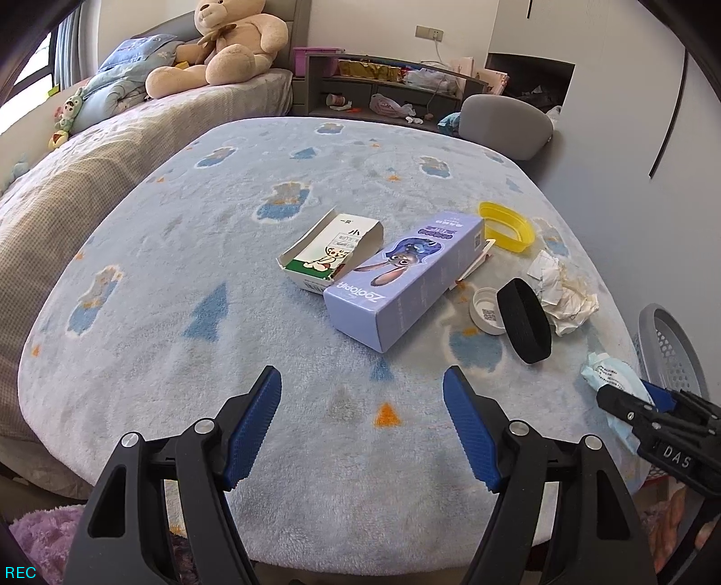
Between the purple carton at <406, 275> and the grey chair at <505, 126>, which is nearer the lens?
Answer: The purple carton.
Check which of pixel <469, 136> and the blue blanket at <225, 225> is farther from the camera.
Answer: Pixel <469, 136>.
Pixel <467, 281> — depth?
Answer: 9.0 in.
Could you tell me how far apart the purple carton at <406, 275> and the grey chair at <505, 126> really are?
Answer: 35.5 in.
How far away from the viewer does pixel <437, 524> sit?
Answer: 4.4 in.
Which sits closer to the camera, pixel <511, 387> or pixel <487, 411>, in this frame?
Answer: Pixel <487, 411>.
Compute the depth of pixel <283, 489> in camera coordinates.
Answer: 4.6 in.
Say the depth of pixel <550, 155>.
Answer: 28.6 in.
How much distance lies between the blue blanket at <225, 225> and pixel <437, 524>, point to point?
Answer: 11.6 in.
